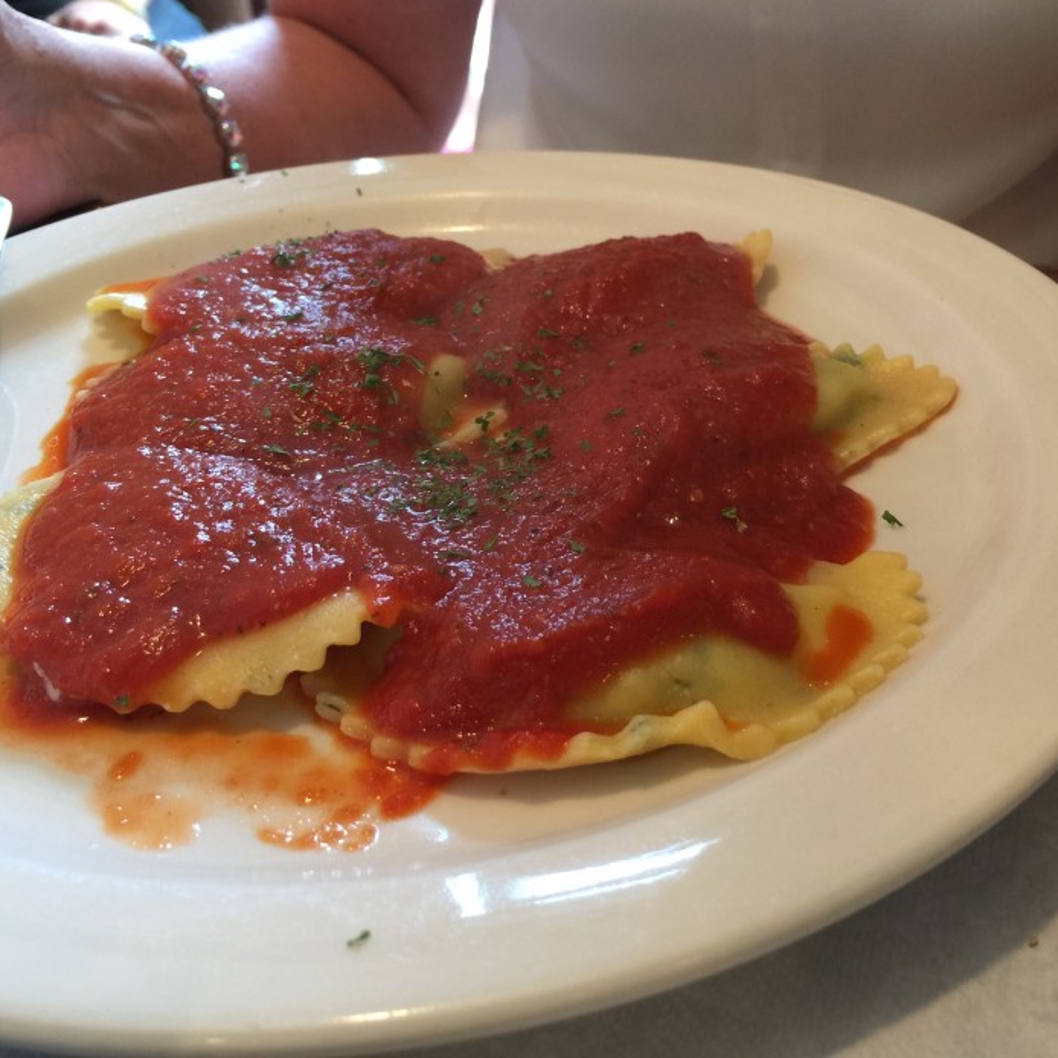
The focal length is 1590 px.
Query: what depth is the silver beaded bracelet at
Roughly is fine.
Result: 50 centimeters from the camera.
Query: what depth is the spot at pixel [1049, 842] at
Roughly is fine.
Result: 27 centimeters from the camera.
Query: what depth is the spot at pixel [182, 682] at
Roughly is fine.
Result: 30 centimeters from the camera.
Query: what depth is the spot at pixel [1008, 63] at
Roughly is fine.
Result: 43 centimeters from the camera.
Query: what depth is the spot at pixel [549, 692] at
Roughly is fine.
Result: 29 centimeters from the camera.
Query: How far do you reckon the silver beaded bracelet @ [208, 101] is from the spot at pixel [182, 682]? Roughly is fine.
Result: It's about 26 centimeters.
